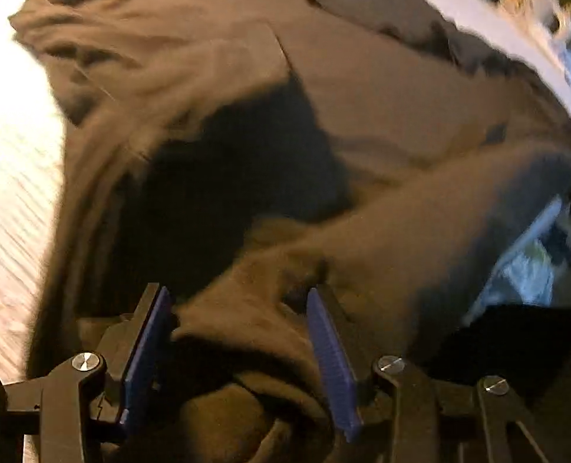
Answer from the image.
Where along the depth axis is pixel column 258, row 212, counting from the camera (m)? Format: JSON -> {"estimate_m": 0.153}
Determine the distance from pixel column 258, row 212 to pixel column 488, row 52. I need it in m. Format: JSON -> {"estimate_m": 0.303}
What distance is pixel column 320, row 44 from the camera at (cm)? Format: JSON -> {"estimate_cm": 24.6}
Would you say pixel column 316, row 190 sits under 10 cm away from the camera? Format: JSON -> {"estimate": false}
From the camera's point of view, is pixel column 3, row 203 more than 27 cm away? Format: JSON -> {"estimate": false}
